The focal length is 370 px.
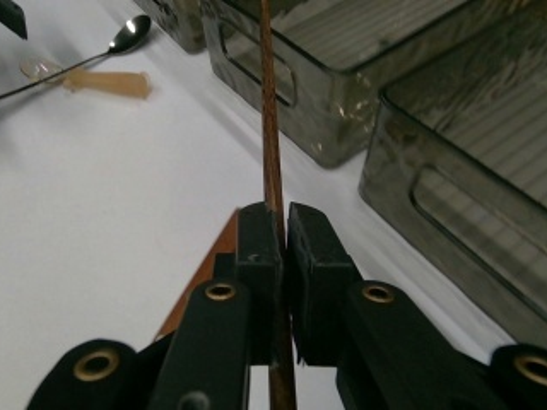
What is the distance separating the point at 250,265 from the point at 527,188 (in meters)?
0.22

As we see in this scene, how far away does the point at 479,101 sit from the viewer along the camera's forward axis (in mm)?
262

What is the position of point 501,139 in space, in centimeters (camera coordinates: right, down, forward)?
(14.5, -4.2, 25.0)

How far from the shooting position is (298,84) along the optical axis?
21.6cm

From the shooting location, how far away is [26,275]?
0.710ft

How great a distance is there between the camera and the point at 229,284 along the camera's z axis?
0.07m

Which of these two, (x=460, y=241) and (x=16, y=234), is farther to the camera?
(x=16, y=234)

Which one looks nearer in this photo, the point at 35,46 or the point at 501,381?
the point at 501,381

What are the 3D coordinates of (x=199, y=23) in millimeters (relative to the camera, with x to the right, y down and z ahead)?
(-64, -156, 313)

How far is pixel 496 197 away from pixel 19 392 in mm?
238

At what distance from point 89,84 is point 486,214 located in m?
0.31

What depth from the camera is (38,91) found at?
1.052 ft

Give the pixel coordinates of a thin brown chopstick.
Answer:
(269, 111)

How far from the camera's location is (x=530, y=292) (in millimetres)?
196

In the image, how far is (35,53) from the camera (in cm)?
35.6

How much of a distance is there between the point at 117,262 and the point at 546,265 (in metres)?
0.23

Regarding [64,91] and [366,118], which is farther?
[64,91]

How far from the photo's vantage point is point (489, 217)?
21.7 cm
